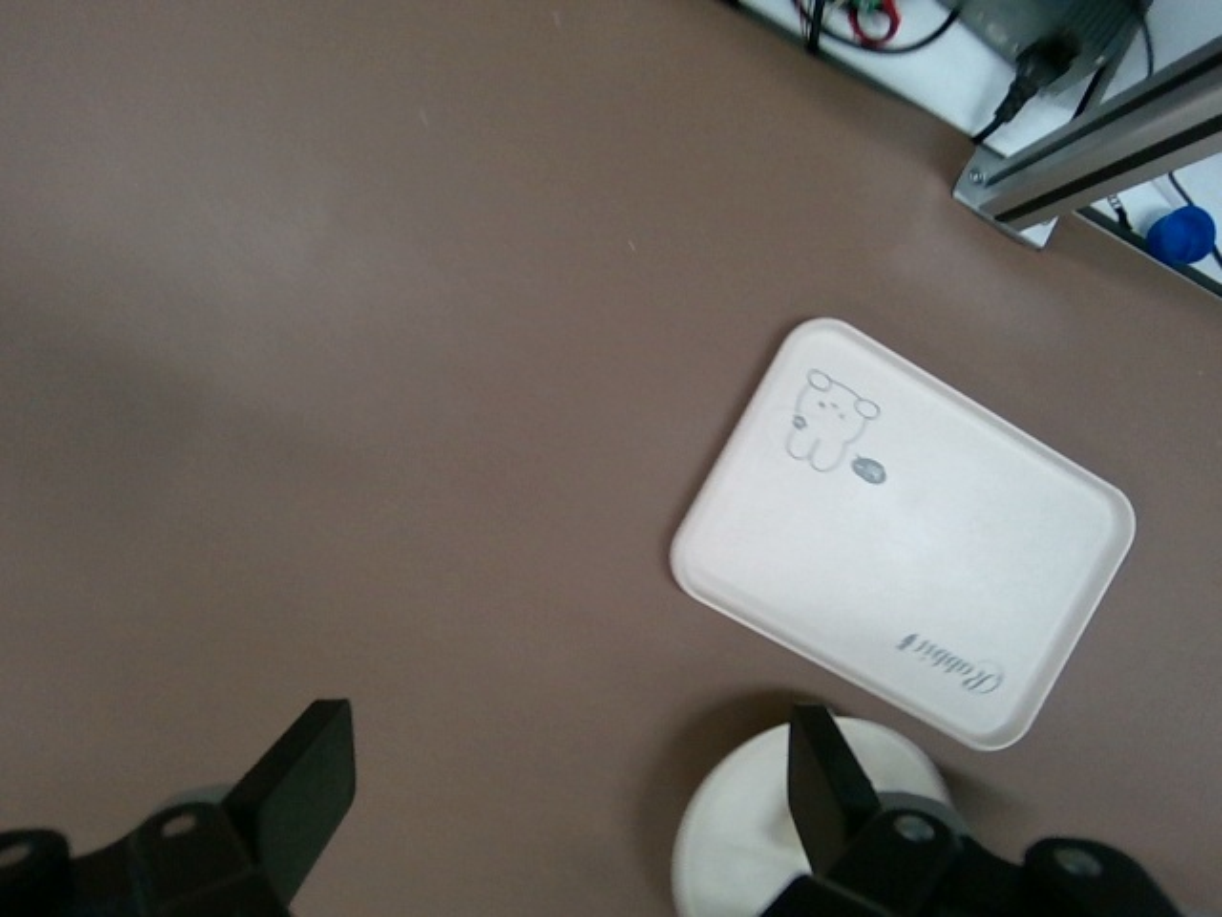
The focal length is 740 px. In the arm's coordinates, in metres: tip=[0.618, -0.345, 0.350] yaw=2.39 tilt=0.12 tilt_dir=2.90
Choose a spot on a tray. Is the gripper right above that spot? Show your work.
Tray: pixel (907, 526)
Where the gripper would land: (549, 542)
Offset right in the image: about 0.260 m
Offset up in the image: about 0.003 m
Image right, in the arm's axes = (cos(yaw), sin(yaw)) = (cos(2.39), sin(2.39)) = (-0.731, 0.683)
Image up, in the arm's axes = (-sin(yaw), cos(yaw)) = (-0.683, -0.731)
Move = offset right * image right + offset up * image up = 0.260 * (-0.731, 0.683) + 0.003 * (-0.683, -0.731) = (-0.192, 0.175) m
Goal = tip + move = (0.618, -0.345) + (-0.192, 0.175) = (0.426, -0.170) m
Length of the move = sqrt((-0.192)^2 + 0.175^2) = 0.260 m
Lined up (within 0.02 m)? 0.260 >= 0.02, so no
